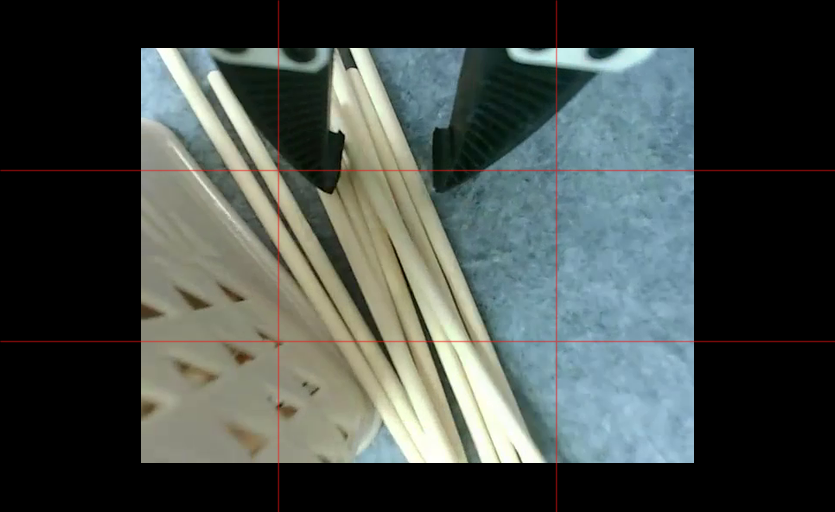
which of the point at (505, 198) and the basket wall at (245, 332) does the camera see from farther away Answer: the point at (505, 198)
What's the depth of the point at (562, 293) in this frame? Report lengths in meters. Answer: 0.126 m
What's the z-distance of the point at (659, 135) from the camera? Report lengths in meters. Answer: 0.122 m
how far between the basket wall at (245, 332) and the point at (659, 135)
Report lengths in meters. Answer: 0.133 m
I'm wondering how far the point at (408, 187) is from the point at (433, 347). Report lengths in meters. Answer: 0.054 m
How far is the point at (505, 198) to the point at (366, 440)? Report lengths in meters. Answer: 0.092 m
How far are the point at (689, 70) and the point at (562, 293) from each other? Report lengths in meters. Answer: 0.080 m
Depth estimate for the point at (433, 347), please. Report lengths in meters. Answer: 0.131 m
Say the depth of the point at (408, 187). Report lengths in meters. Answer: 0.128 m
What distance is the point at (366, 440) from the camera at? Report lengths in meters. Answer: 0.129 m
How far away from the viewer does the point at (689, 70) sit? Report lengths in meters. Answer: 0.120 m
